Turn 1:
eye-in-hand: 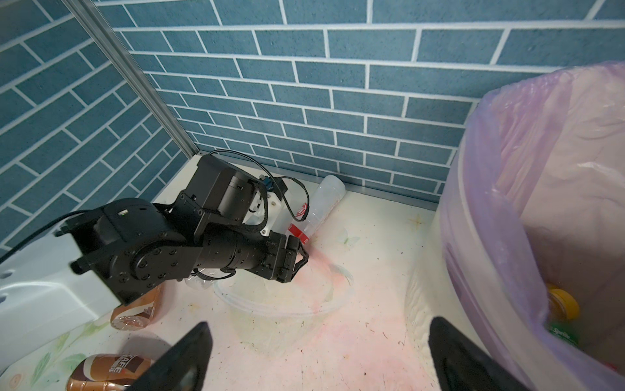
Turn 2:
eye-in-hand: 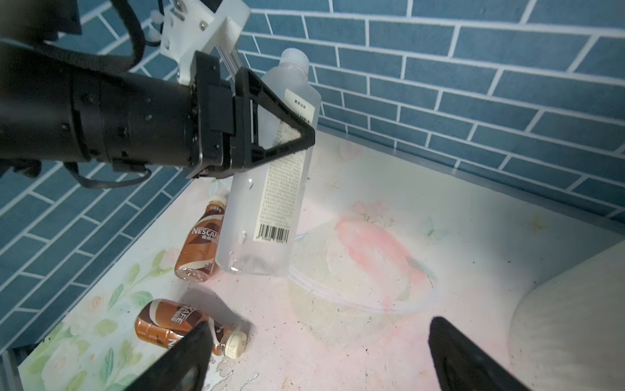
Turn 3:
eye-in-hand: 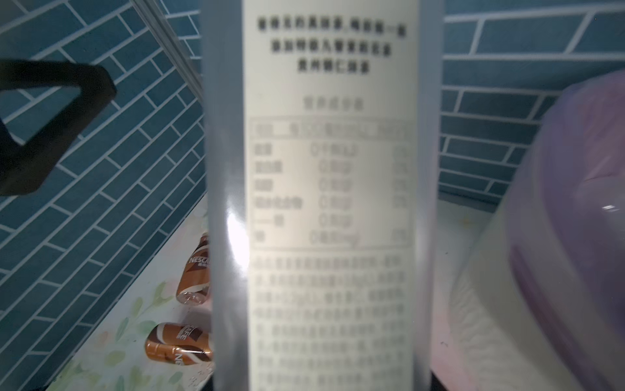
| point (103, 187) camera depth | 49.4 cm |
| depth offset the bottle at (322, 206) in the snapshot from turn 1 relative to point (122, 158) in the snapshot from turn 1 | -9.3 cm |
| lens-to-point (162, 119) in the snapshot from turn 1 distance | 61.0 cm |
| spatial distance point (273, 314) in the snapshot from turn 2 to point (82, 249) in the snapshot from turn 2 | 45.0 cm |
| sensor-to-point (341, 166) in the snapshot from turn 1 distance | 52.3 cm |
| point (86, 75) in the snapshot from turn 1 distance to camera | 46.5 cm |
